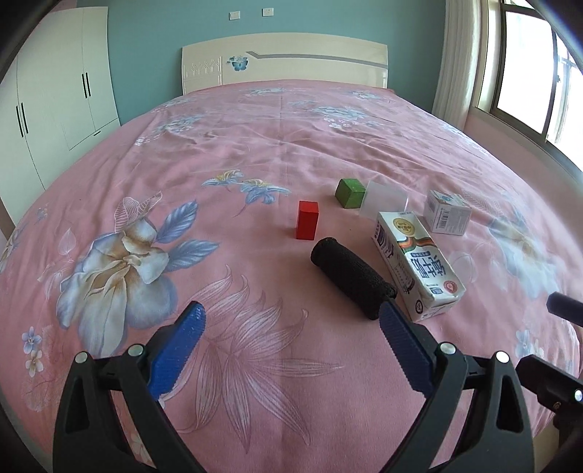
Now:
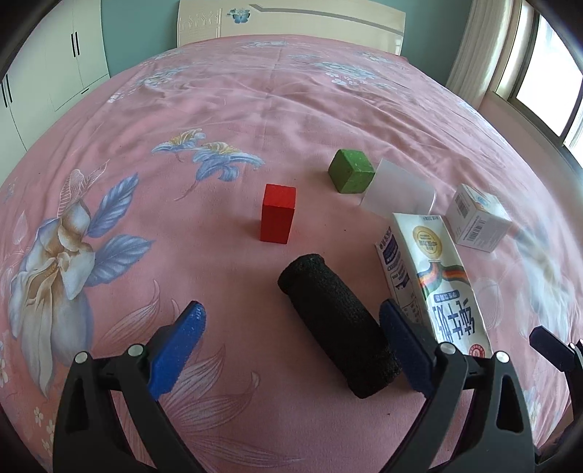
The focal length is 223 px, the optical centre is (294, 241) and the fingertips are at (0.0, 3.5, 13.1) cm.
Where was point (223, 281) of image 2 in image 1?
[275, 263]
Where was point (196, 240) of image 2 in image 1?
[252, 241]
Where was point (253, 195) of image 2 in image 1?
[287, 212]
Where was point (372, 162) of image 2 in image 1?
[365, 185]
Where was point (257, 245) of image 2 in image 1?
[295, 241]
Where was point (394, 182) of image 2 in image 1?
[380, 196]
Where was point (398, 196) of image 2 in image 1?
[384, 205]
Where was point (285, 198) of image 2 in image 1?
[312, 208]
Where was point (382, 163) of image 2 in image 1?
[370, 183]
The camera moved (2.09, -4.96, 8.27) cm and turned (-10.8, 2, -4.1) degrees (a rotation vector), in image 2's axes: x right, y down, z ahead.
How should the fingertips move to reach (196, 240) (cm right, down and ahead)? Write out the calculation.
Same point in image 1: (252, 241)
Lens distortion: too large to triangulate
Depth ≈ 15.3 cm
Right of the camera ≈ -7.1 cm
Down from the camera ≈ -0.1 cm
From the fingertips = (right, down, depth) − fingertips = (-7.1, -0.1, 15.3) − (0.0, 3.5, 13.1) = (-7.1, -3.6, 2.2) cm
Between the fingers? no
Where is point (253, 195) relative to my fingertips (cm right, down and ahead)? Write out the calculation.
Same point in image 1: (287, 212)
Lens distortion: too large to triangulate
Depth ≈ 18.0 cm
Right of the camera ≈ -3.4 cm
Down from the camera ≈ -3.9 cm
From the fingertips = (right, down, depth) − fingertips = (-3.4, -3.9, 18.0) − (0.0, 3.5, 13.1) = (-3.4, -7.4, 4.9) cm
Between the fingers? no
